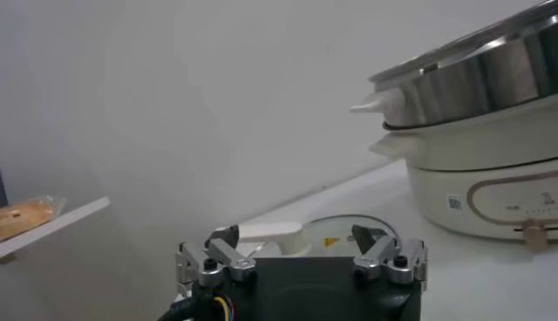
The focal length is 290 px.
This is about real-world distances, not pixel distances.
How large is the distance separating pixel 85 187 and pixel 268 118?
0.567 meters

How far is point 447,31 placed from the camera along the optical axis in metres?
0.669

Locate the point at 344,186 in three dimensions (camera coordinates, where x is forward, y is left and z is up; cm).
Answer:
(71.6, -16.3, -5.2)

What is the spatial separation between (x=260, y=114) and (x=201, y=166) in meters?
0.213

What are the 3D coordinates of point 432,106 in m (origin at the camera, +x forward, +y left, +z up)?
(0.301, -0.161, 0.061)

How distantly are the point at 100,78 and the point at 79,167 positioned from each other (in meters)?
0.260

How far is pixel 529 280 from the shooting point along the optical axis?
0.830 ft

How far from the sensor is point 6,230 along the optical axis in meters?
0.439

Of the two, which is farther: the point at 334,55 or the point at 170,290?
the point at 170,290

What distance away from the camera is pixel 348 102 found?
716 millimetres

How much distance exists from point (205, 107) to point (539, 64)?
0.656 m

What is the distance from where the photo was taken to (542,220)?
263 mm

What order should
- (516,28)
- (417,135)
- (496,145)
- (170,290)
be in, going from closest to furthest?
(516,28), (496,145), (417,135), (170,290)

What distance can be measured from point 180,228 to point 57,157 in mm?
399

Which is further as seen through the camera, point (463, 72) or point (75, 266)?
point (75, 266)

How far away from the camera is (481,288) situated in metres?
0.266

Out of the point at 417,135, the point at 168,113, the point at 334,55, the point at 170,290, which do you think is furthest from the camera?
the point at 170,290

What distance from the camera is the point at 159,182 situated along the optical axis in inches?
31.54

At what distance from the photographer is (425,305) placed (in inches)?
10.84

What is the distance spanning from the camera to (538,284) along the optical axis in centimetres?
24.6

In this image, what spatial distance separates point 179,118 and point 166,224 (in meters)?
0.310

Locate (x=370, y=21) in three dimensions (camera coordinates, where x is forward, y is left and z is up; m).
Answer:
(0.673, -0.216, 0.338)

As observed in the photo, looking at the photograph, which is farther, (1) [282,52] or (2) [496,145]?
(1) [282,52]
